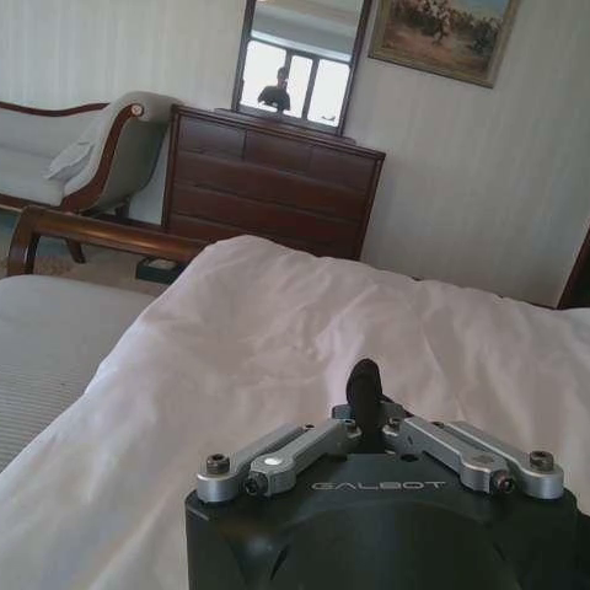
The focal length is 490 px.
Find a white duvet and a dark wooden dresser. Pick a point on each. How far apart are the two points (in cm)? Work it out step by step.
White duvet: at (252, 343), depth ≈ 76.7 cm
Dark wooden dresser: at (288, 184), depth ≈ 269.1 cm
Gap across the image ≈ 72.7 cm
Depth gap = 269.1 − 76.7 = 192.4 cm
Straight-line distance = √(gap across the image² + depth gap²) = √(72.7² + 192.4²) = 205.7 cm
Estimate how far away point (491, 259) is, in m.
3.411
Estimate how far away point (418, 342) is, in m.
0.874
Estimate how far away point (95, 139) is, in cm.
239.2
